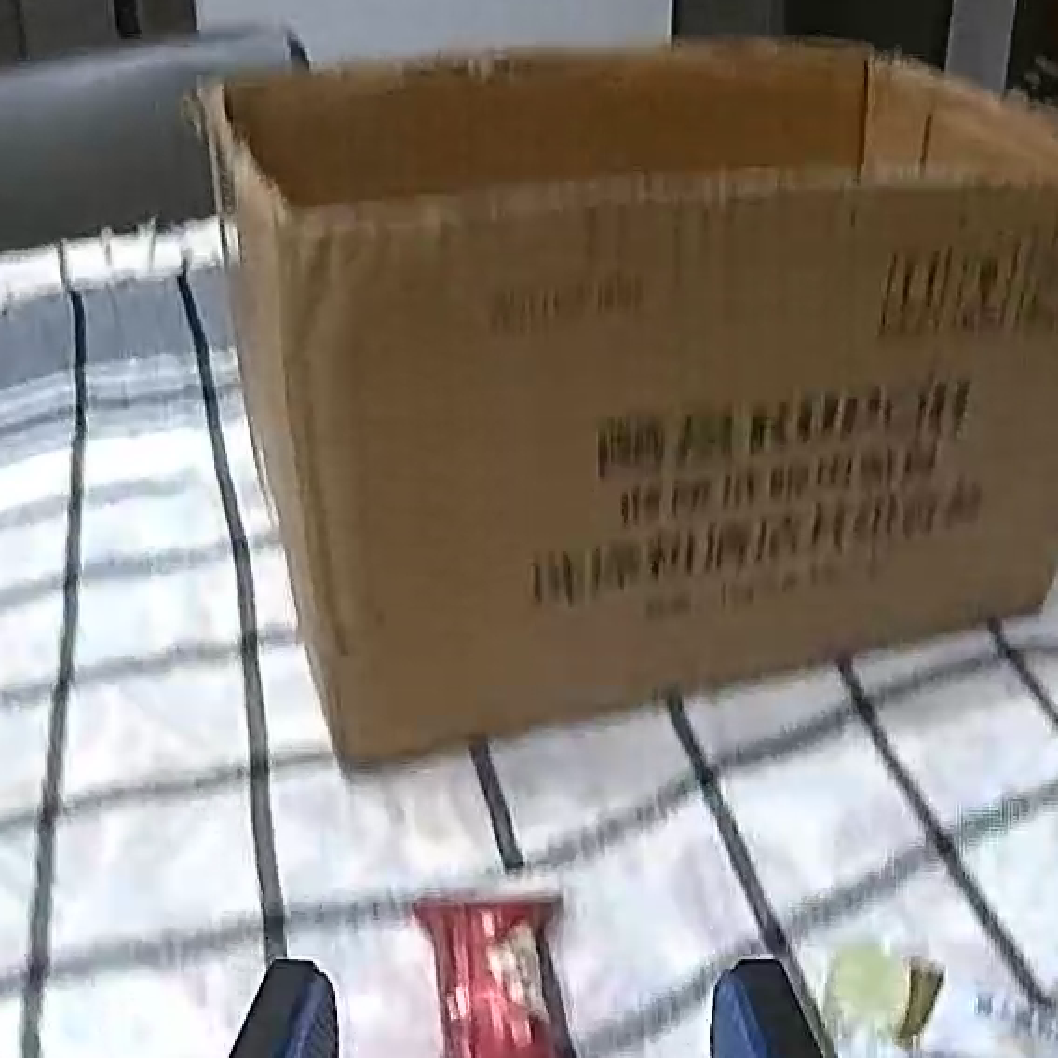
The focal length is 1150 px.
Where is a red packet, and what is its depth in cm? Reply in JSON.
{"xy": [496, 984], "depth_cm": 23.9}
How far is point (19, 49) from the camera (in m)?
1.321
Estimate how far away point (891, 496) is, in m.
0.294
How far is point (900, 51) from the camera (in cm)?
256.4
